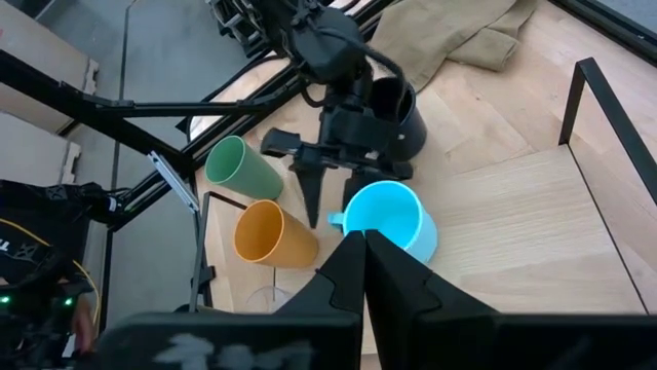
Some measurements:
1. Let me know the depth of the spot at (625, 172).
36.9 cm.
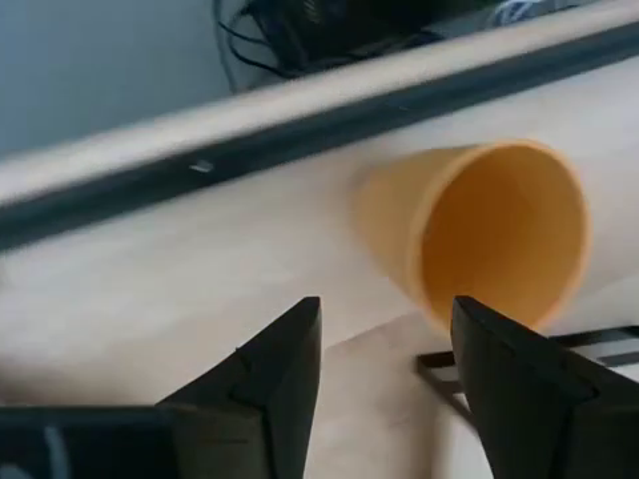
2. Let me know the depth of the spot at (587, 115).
26.2 cm.
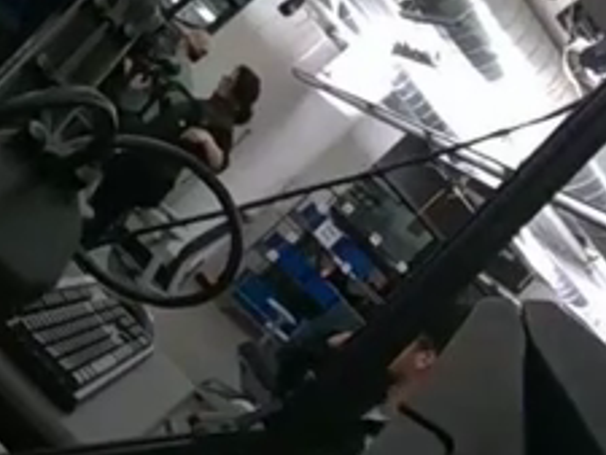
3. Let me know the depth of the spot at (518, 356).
8.7 cm.
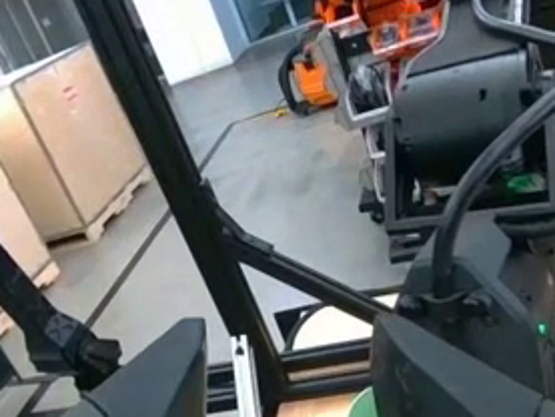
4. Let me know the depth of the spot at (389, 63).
225.3 cm.
